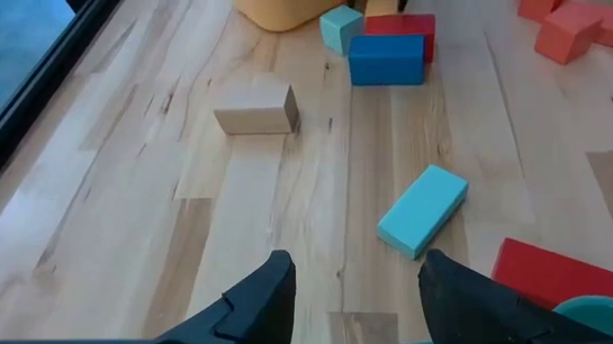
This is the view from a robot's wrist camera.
Question: So, the plain wooden block @ (259,110) or the red block @ (555,275), which would you say is farther from the gripper's fingertips?
Answer: the plain wooden block

Question: Which way, right or left, should the teal block @ (423,210) be shifted to be centred horizontally in the image?
Answer: left

Question: Relative to the photo, should the plain wooden block @ (259,110) be pushed down or up so it arrives at the teal block @ (423,210)?
Answer: down

